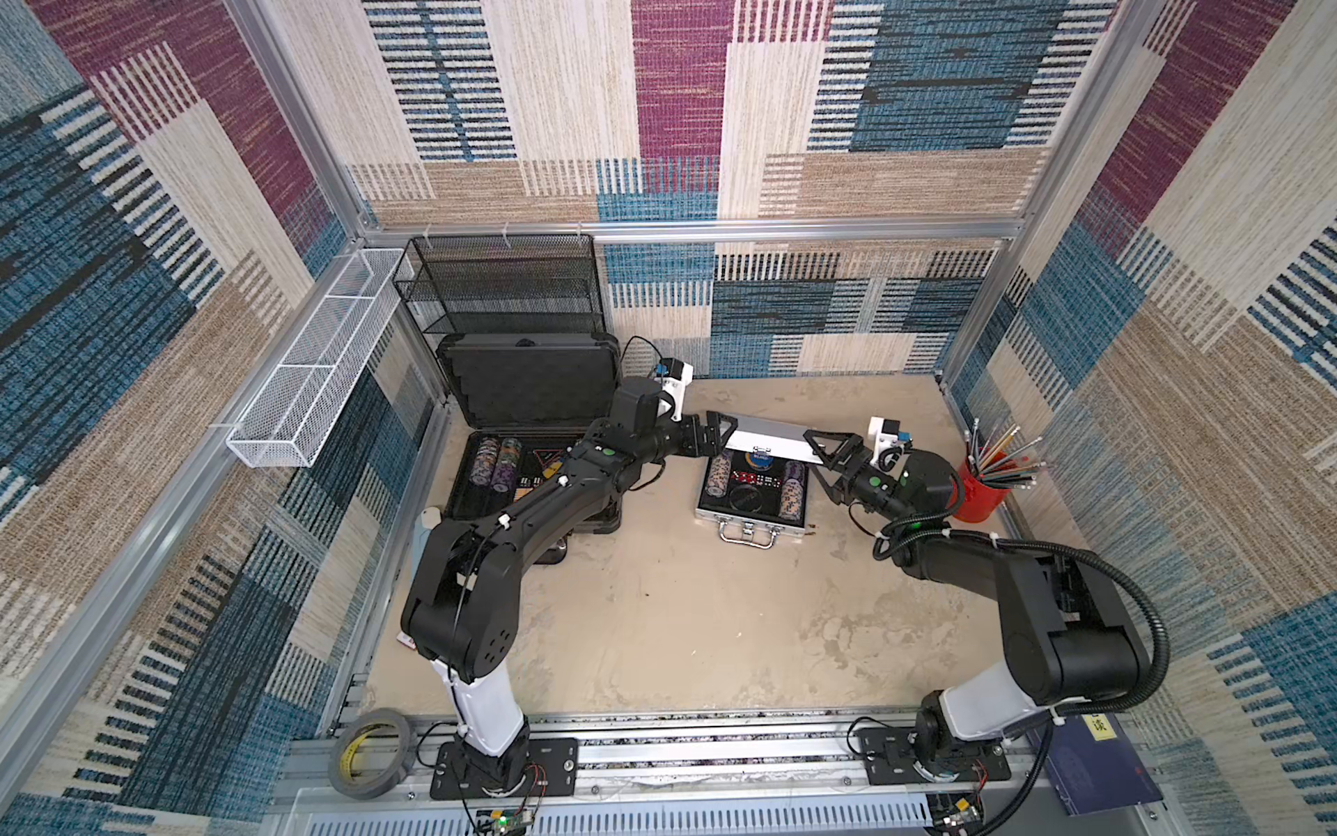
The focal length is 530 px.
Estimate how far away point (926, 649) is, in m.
0.849
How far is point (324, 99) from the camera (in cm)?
79.5
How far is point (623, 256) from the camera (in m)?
1.022
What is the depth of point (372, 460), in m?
0.994
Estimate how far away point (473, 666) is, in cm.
47.4
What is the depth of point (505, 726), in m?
0.625
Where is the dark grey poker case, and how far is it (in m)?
(516, 401), 1.023 m
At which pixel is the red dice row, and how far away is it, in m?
(738, 475), 1.041 m
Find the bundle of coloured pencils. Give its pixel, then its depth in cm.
(998, 463), 95.9 cm
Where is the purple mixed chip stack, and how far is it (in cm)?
(503, 474), 102.1 cm
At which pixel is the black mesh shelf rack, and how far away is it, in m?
(473, 283), 1.055 m
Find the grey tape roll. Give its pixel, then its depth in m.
(398, 720), 0.771 m
